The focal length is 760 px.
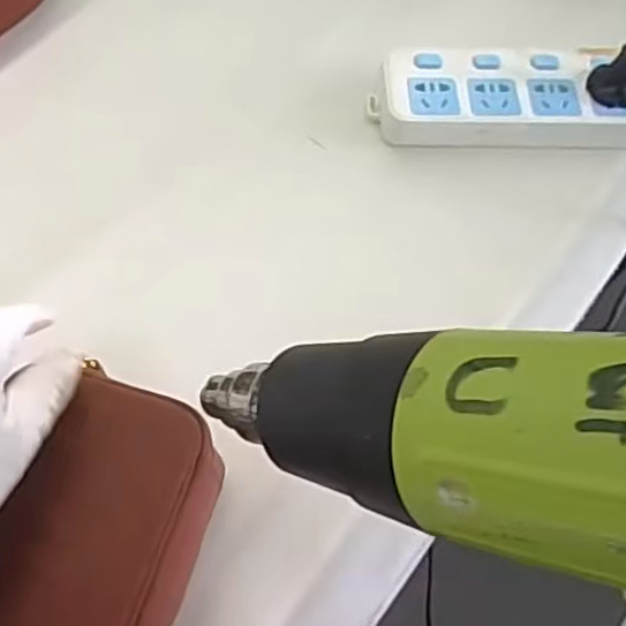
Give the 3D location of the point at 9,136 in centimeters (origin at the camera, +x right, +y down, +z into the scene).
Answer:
(-22.4, -13.0, 53.3)

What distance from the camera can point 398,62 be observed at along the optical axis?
541 mm

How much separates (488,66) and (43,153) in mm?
324

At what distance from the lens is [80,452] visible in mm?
350

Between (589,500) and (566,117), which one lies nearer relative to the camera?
(589,500)

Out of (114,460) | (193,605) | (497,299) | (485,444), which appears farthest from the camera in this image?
(497,299)

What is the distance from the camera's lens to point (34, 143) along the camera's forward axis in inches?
21.00

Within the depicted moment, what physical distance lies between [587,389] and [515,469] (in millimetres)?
28

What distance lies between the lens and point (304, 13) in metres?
0.607

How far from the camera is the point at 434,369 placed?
241mm

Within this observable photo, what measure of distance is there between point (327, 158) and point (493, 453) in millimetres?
356

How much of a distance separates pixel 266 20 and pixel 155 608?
1.484 feet

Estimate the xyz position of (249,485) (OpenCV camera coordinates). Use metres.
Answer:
(-0.036, 0.095, 0.414)

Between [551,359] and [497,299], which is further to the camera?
[497,299]

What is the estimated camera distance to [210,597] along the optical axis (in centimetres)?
39.4

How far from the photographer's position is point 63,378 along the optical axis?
35.0cm

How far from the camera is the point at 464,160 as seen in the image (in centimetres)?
53.5

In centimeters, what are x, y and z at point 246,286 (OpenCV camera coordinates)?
(-4.4, -1.7, 48.3)

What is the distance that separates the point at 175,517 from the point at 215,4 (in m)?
0.431

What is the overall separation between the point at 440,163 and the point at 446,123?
27 millimetres

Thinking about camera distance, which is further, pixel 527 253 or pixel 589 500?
pixel 527 253

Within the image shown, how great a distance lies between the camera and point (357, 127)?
55.6cm

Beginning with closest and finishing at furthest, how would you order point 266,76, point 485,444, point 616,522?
point 616,522, point 485,444, point 266,76
